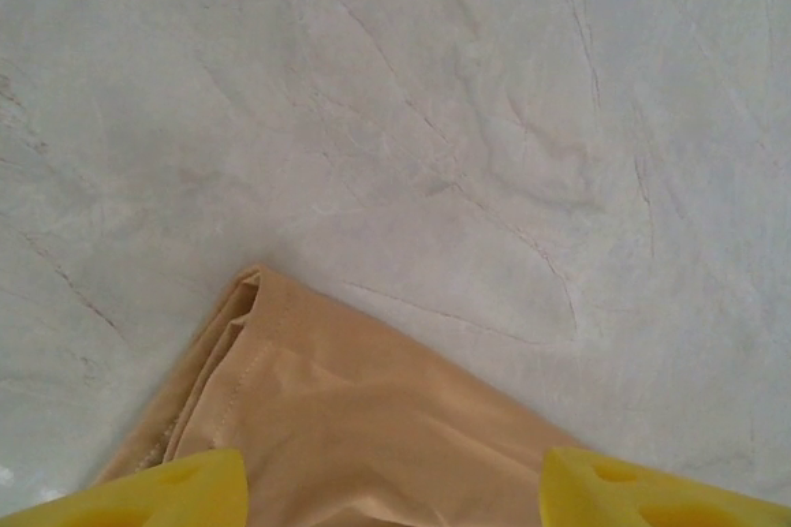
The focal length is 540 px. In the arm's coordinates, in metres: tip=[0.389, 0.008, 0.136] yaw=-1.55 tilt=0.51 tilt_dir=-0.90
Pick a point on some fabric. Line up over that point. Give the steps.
Fabric: at (394, 468)
Where the gripper would land: (265, 328)
Gap right in the picture: about 0.051 m
Gap up in the picture: about -0.066 m
Picture right, in the arm's axes = (cos(yaw), sin(yaw)) = (cos(-1.55), sin(-1.55)) = (0.021, -1.000)
Picture up, in the arm's axes = (-sin(yaw), cos(yaw)) = (1.000, 0.021)
Move = gap right * picture right + gap up * picture up = 0.051 * (0.021, -1.000) + (-0.066) * (1.000, 0.021) = (-0.065, -0.052) m
Goal = tip + move = (0.389, 0.008) + (-0.065, -0.052) = (0.324, -0.044) m
Length of the move = sqrt((-0.065)^2 + (-0.052)^2) = 0.083 m
Lined up before the move (within 0.02 m)? 0.083 >= 0.02, so no
